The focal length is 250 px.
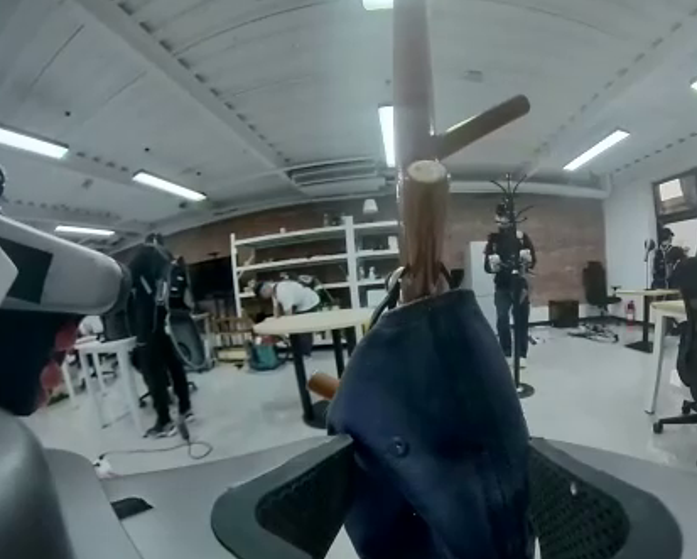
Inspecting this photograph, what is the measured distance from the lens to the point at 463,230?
154.53 inches

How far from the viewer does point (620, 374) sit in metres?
1.222

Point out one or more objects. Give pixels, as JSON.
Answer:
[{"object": "cap", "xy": [437, 445]}]

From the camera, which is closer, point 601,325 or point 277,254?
point 601,325

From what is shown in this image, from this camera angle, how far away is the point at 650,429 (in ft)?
1.895

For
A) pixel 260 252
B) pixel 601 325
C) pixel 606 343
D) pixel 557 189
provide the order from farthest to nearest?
pixel 260 252, pixel 557 189, pixel 601 325, pixel 606 343

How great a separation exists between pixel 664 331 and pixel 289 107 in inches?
143.69

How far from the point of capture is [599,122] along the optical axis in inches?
70.32

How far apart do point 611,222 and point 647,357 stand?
2.902 m

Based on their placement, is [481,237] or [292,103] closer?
[292,103]

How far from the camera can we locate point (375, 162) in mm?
3600

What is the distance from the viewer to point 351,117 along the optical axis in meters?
2.741

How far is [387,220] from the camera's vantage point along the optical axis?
13.449ft

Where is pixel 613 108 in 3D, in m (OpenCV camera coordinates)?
(2.352, -1.860, 1.406)

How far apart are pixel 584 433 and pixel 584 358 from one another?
1.379 meters

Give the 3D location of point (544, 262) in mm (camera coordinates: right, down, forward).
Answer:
(3109, -380, 3329)

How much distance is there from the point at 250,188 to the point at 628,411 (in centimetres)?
550.7

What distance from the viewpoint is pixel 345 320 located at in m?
1.596
